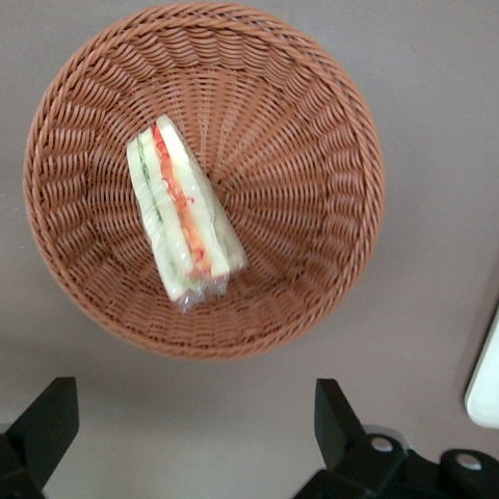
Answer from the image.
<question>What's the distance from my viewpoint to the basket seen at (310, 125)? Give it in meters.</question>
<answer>0.347 m</answer>
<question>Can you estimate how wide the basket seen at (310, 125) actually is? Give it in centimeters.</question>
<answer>29.1 cm</answer>
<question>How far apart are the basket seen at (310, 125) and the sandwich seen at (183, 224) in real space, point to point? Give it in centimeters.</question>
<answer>14.9 cm</answer>
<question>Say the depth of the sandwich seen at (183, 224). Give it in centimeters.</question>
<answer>28.6 cm</answer>
